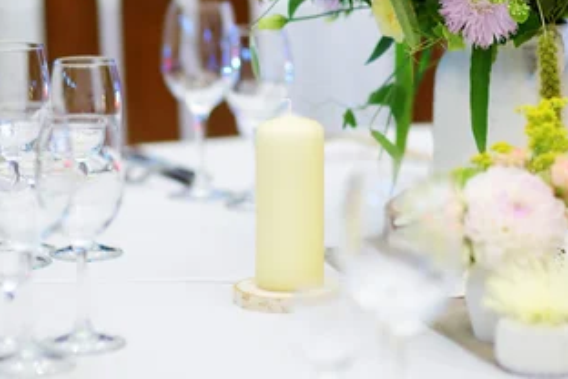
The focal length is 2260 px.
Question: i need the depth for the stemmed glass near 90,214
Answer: 6.0 feet

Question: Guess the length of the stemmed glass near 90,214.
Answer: 0.6 feet

